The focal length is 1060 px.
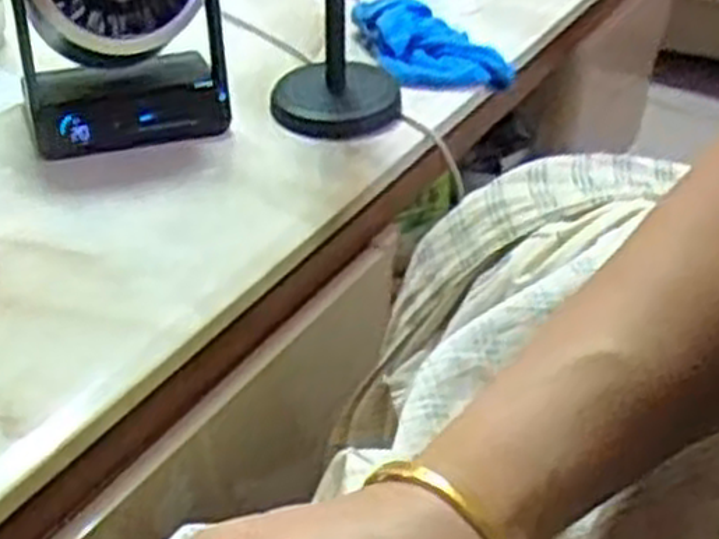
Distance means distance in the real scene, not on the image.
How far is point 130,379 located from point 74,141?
0.915 feet

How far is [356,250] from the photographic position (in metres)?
0.86

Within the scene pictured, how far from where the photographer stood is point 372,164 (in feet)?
2.94

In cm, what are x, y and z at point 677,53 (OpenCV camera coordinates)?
(49.3, -34.0, 180.6)

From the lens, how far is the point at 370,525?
323 mm

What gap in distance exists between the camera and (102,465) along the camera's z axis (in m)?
0.64

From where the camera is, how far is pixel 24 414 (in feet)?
2.01

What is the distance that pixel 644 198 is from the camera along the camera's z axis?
0.61 metres

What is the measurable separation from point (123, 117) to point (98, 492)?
34.7 centimetres

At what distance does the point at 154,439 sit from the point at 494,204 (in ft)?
0.87

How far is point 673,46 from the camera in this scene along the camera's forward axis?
1813 mm

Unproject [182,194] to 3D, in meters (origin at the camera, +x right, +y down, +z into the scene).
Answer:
(-0.140, -0.058, 0.819)

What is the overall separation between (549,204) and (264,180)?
0.949 ft

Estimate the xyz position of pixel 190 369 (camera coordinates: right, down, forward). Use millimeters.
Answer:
(-115, 67, 698)

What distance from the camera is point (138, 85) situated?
86.7 cm

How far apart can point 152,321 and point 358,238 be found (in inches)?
9.00

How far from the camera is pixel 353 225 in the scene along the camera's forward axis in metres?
0.85
